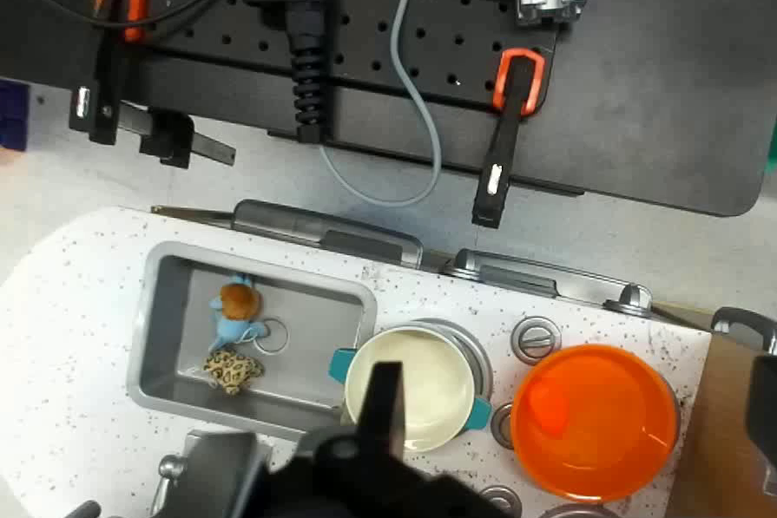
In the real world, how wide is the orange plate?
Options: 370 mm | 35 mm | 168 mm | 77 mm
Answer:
168 mm
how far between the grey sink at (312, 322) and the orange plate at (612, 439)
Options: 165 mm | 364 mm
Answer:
364 mm
